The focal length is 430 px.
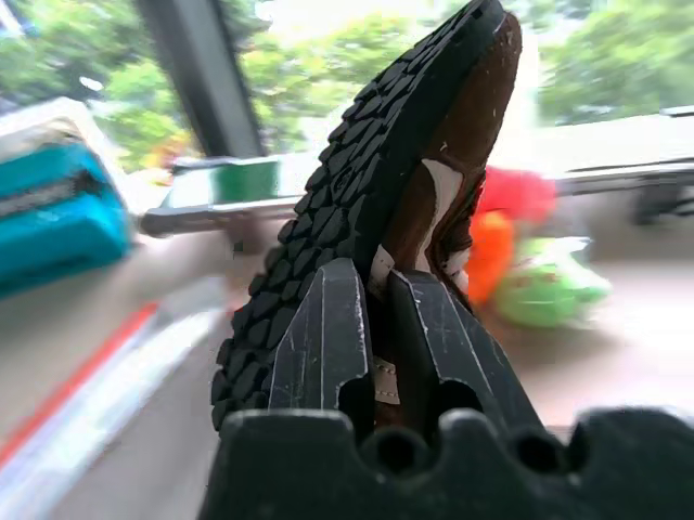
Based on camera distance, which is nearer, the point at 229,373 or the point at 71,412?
the point at 229,373

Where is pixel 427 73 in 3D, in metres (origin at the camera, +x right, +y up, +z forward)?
(0.027, 0.060, 0.136)

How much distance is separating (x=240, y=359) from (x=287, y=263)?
3.6 cm

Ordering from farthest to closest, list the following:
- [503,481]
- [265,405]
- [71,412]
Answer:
[71,412], [265,405], [503,481]

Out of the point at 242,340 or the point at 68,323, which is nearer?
the point at 242,340

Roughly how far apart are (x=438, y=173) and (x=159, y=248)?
0.44 m

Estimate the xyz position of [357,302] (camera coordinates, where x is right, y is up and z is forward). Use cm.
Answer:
(0.3, -0.8, 8.2)

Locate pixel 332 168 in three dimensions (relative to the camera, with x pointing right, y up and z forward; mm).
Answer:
(-4, 35, 163)

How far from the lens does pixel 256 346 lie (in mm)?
141

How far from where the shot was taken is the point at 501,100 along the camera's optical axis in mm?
135

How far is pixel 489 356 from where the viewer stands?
0.07 m

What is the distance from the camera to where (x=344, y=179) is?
0.15 m

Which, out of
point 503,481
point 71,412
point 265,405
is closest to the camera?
point 503,481

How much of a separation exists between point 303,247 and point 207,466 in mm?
213

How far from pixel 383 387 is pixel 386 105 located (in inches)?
3.78

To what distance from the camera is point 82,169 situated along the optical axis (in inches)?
21.77

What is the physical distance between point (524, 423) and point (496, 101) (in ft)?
0.34

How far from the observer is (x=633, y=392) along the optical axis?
270 mm

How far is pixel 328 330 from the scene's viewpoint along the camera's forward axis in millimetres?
74

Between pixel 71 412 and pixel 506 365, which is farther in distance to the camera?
pixel 71 412

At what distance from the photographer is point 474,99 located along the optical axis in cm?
13.0

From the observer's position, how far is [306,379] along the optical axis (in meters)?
0.07

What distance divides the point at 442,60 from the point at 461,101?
17mm
